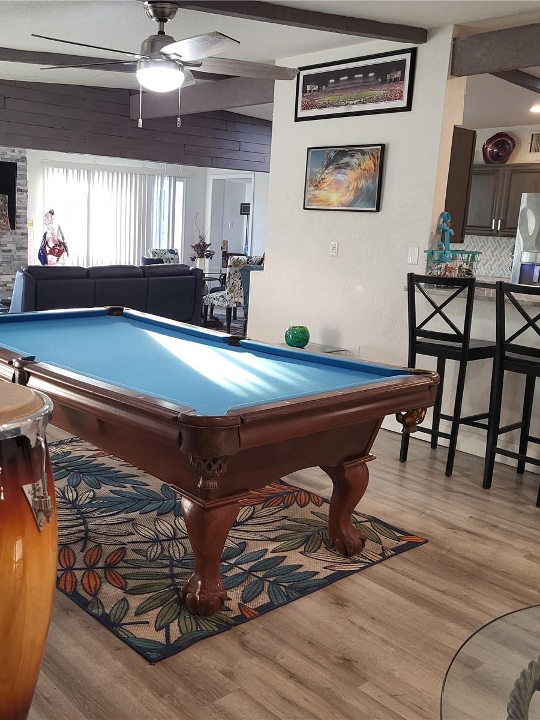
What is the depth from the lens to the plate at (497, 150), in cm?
788.0
